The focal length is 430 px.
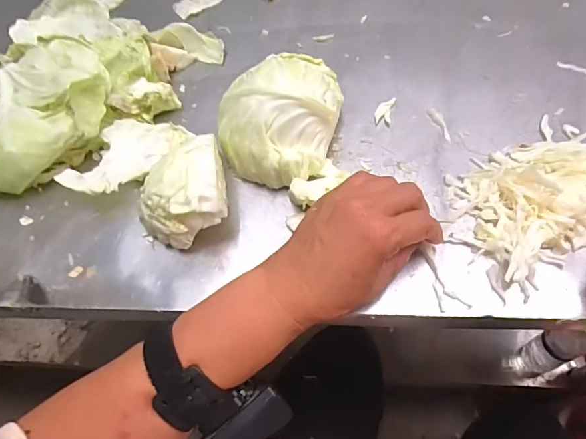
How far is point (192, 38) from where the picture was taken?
0.507m

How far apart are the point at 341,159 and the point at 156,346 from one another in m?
0.228

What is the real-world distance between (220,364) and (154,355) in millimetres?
44

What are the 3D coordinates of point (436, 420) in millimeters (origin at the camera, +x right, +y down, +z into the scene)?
(336, 471, 991)

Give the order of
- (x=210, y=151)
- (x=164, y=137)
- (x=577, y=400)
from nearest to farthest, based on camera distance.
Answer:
(x=210, y=151)
(x=164, y=137)
(x=577, y=400)

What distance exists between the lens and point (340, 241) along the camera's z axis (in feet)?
0.906

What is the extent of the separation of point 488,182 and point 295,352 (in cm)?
40.2

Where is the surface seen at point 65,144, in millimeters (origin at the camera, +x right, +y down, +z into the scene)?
(-205, -68, 395)

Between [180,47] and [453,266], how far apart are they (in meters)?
0.402

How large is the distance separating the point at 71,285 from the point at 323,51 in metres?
0.358

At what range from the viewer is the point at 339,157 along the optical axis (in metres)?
0.403

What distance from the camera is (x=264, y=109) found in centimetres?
35.4

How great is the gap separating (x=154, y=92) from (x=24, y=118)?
11.9 cm

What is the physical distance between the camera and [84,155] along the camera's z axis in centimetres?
42.9

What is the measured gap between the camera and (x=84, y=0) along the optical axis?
584 mm

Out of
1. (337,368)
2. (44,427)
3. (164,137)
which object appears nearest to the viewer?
(44,427)

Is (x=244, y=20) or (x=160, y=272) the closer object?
(x=160, y=272)

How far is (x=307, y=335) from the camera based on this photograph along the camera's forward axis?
654 millimetres

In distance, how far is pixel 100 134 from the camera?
0.416 meters

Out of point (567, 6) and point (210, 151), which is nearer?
point (210, 151)

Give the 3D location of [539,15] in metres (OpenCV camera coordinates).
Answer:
(0.285, -0.236, 0.486)

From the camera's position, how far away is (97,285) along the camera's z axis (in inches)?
13.83

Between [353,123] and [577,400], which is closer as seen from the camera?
[353,123]
